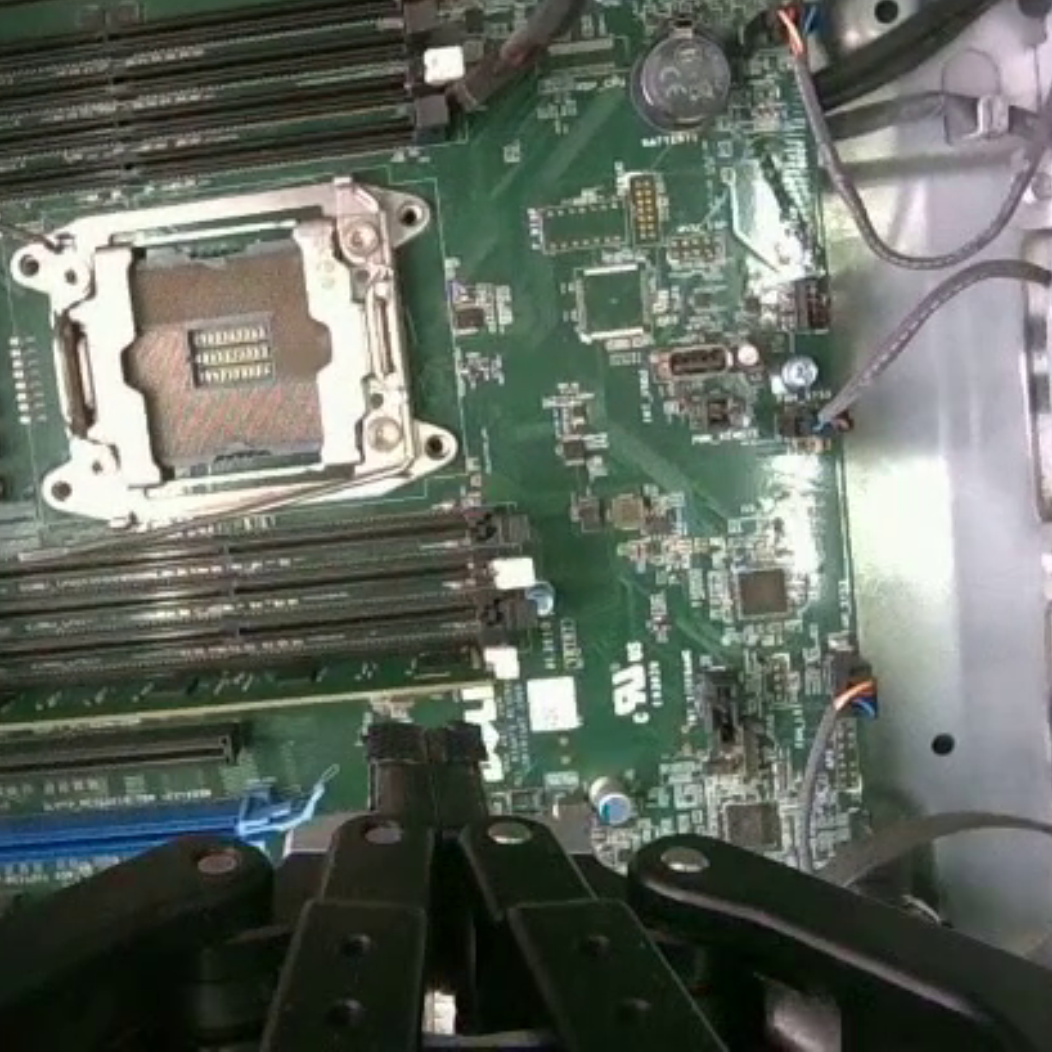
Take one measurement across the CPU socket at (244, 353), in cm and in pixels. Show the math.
Physical size ~ 8.3 cm
Edges: (60, 379), (399, 332)
Size in pixels = sqrt((399 - 60)**2 + (379 - 332)**2) = 342 px
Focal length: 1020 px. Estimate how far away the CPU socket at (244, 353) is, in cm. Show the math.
Distance from the camera = focal length * physical size / size in pixels = 1020 * 8.3 / 342 = 24.8 cm
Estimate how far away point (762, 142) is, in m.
0.24
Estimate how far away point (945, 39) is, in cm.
24.5
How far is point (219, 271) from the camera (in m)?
0.24
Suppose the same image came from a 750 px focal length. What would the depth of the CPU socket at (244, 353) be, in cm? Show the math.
Distance from the camera = focal length * physical size / size in pixels = 750 * 8.3 / 342 = 18.2 cm
